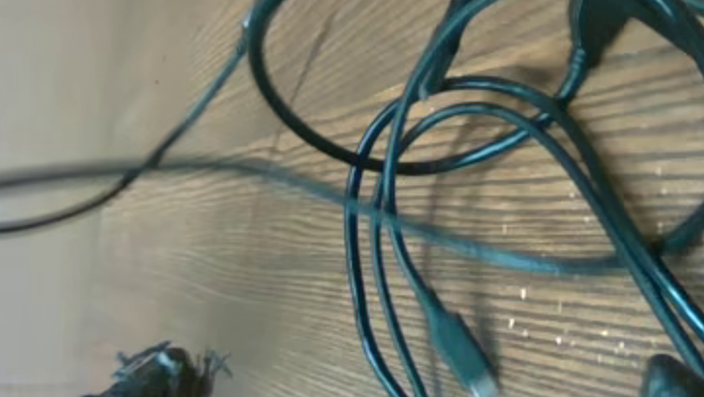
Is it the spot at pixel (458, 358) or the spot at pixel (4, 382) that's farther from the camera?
the spot at pixel (4, 382)
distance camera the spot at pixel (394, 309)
around 10.0 inches
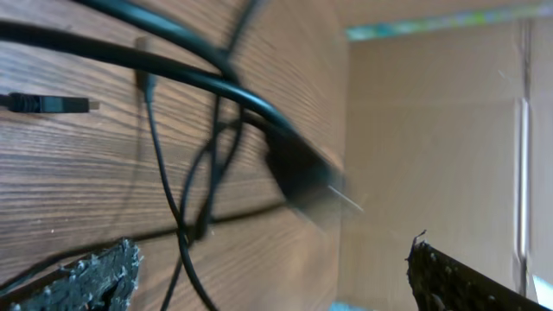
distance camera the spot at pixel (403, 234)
around 30.8 inches
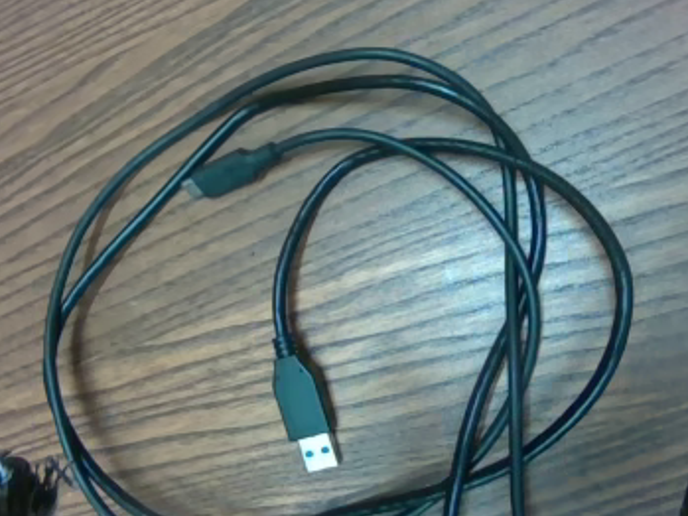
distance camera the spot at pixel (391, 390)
around 8.6 inches
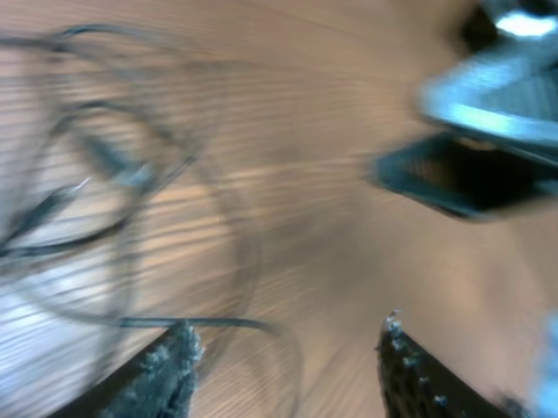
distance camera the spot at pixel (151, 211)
around 10.1 inches
